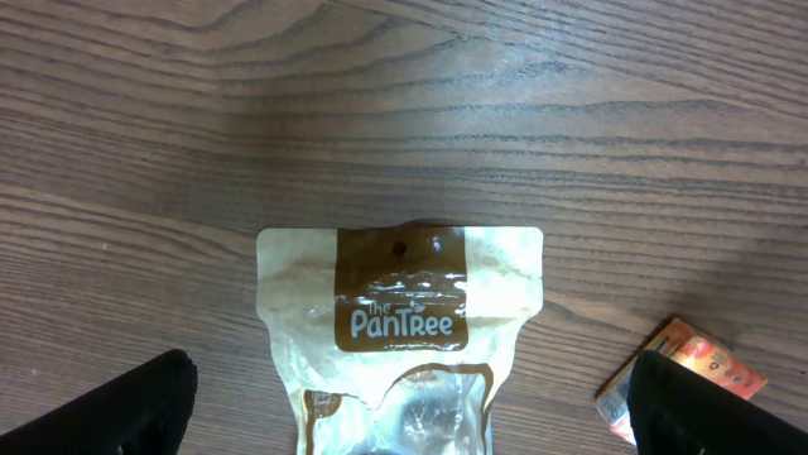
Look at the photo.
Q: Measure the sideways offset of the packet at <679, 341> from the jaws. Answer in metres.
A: 0.157 m right.
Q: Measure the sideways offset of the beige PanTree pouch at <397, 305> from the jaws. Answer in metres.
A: 0.004 m left.
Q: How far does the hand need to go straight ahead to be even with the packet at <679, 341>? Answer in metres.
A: 0.109 m.
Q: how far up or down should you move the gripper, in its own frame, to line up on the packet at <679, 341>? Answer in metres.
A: 0.088 m down.
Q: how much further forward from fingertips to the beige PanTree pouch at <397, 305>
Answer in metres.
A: 0.105 m.
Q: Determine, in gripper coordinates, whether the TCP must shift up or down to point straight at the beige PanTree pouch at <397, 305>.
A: Down.
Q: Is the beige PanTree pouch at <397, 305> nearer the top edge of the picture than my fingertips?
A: Yes.
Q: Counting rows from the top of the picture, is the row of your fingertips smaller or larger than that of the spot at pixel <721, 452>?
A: Smaller.
